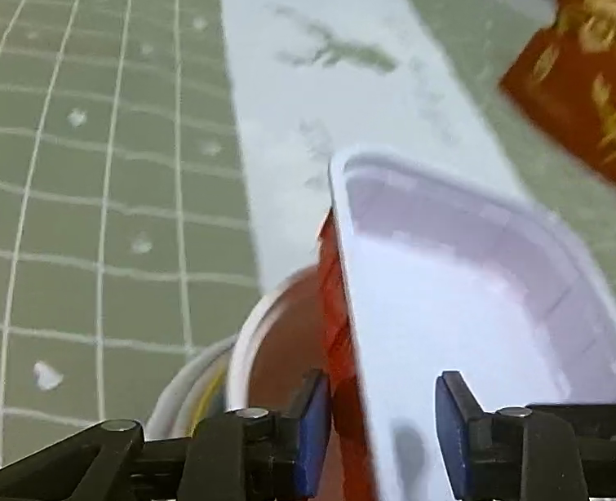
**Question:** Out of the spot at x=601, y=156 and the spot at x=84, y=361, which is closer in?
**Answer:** The spot at x=84, y=361 is in front.

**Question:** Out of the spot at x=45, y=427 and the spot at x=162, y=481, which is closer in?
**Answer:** The spot at x=162, y=481 is in front.

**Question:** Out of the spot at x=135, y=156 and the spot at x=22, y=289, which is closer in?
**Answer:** The spot at x=22, y=289 is in front.

